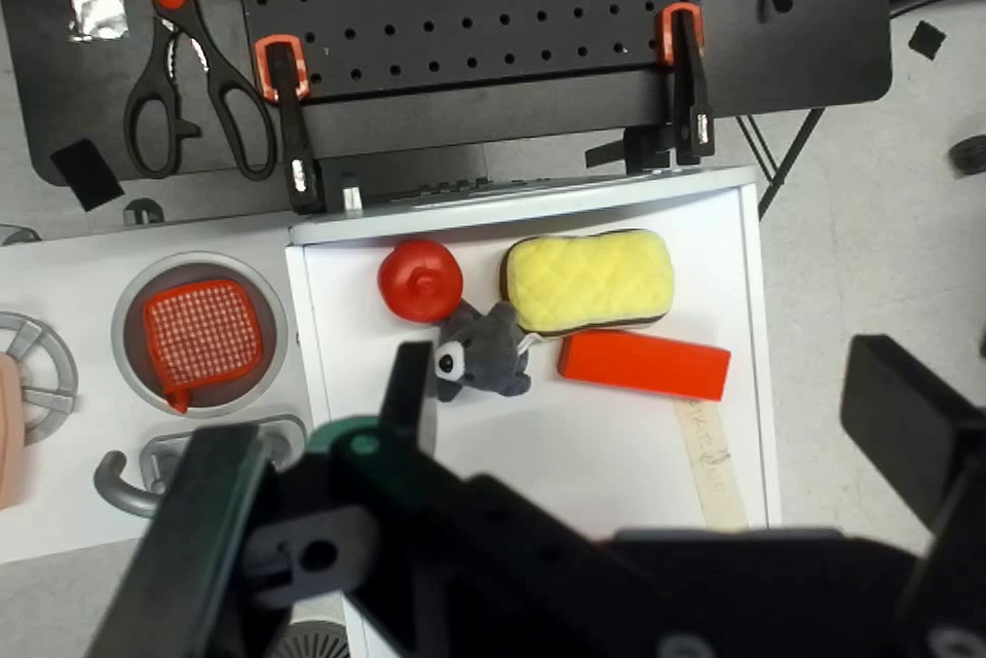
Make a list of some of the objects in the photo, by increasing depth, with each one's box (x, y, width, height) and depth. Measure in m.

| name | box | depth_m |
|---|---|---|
| red ball | [378, 240, 85, 84] | 0.346 |
| gray plush toy | [434, 301, 104, 101] | 0.352 |
| yellow sponge | [500, 230, 174, 106] | 0.358 |
| red rectangular block | [558, 330, 172, 71] | 0.403 |
| white drawer | [287, 168, 494, 370] | 0.422 |
| wooden ruler | [675, 401, 72, 130] | 0.433 |
| black orange clamp | [254, 34, 73, 181] | 0.461 |
| black orange clamp | [586, 2, 129, 172] | 0.519 |
| red strainer | [144, 280, 119, 133] | 0.759 |

